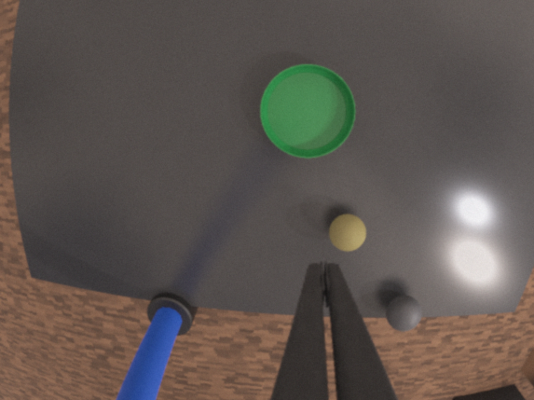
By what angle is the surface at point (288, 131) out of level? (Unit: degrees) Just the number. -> 0
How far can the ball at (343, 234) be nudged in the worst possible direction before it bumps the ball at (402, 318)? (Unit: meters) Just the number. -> 0.137
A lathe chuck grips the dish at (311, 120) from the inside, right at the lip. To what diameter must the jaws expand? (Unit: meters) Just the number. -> 0.129
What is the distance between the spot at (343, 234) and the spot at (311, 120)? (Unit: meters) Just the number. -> 0.171
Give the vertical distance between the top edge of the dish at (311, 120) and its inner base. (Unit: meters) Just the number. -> 0.021
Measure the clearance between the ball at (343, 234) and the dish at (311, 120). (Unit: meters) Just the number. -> 0.096
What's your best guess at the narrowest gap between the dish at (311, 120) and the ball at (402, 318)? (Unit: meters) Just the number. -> 0.285
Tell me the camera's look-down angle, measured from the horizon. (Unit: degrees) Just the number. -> 74
